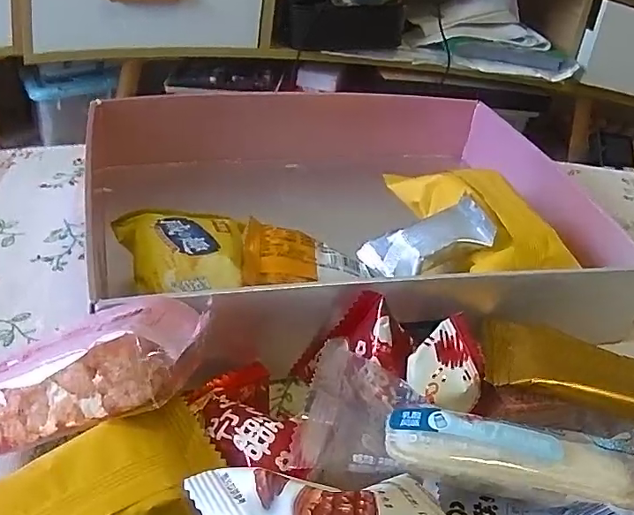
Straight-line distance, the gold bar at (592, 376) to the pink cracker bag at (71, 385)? 18.2cm
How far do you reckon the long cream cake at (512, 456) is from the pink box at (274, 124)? 27.3cm
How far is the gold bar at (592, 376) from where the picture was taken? 22.9cm
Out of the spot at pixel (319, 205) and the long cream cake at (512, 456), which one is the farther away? The spot at pixel (319, 205)
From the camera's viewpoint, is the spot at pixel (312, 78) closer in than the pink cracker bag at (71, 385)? No
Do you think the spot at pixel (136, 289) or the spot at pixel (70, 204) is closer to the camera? The spot at pixel (136, 289)
